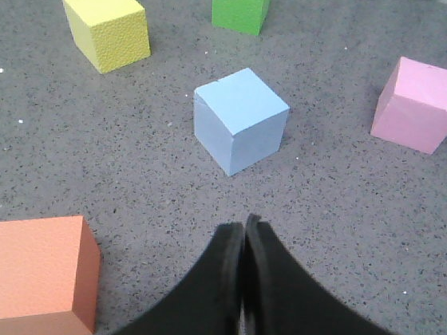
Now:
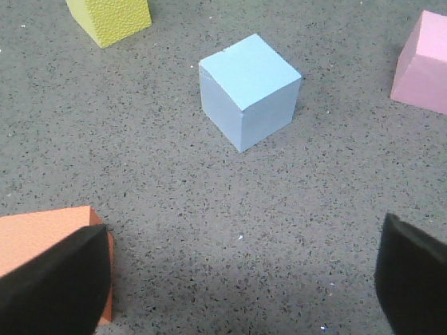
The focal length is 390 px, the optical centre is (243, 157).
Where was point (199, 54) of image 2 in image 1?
[194, 84]
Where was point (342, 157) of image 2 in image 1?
[325, 185]
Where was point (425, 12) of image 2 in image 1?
[403, 58]
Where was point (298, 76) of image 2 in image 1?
[286, 107]
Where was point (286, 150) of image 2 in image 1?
[272, 176]
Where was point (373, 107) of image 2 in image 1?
[354, 141]
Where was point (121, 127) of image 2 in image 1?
[115, 147]
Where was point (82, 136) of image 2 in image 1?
[76, 154]
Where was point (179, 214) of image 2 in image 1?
[167, 232]
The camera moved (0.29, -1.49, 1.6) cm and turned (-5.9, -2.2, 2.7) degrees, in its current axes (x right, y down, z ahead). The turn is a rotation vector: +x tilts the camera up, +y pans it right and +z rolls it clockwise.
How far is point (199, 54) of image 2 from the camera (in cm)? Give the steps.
In image 1: (194, 84)
Lens distortion: small
With the camera's turn undone = (194, 84) rotated by (5.9, 2.2, -2.7) degrees = (204, 44)
Disparity in y = 44 − 54 = -10 px
Pixels from centre = 44 − 157 = -113 px
Depth = (focal length × move down − pixels from centre × move ahead) / disparity = (390 × (-1.49) − (-113) × 1.6) / (-10) = (-581.1 − (-180.8)) / (-10) = -400.3 / (-10) = 40.0 cm
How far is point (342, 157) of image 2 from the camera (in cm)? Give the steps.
In image 1: (325, 185)
Lens distortion: small
With the camera's turn undone = (325, 185) rotated by (5.9, 2.2, -2.7) degrees = (341, 141)
Disparity in y = 141 − 157 = -16 px
Pixels from centre = 141 − 157 = -16 px
Depth = (focal length × move down − pixels from centre × move ahead) / disparity = (390 × (-1.49) − (-16) × 1.6) / (-16) = (-581.1 − (-25.6)) / (-16) = -555.5 / (-16) = 34.7 cm
